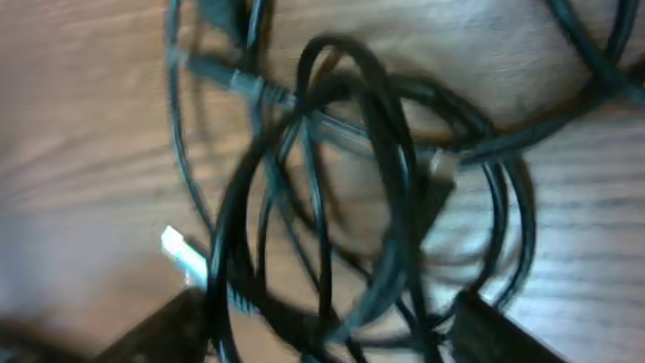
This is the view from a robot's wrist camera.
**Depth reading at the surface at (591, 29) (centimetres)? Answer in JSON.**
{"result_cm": 11}

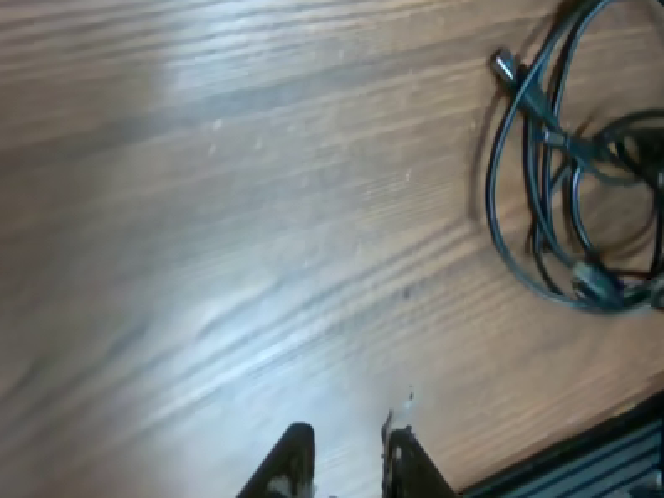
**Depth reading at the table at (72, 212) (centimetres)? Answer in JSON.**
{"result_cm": 24}

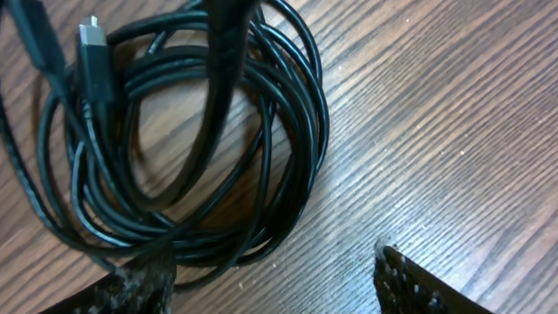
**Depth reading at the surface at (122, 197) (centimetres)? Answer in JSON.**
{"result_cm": 13}

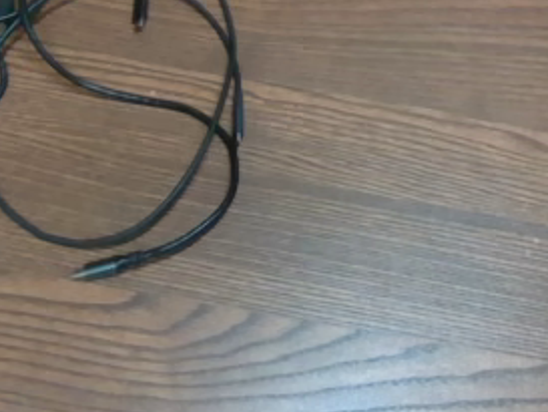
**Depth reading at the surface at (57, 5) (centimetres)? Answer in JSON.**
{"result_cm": 48}

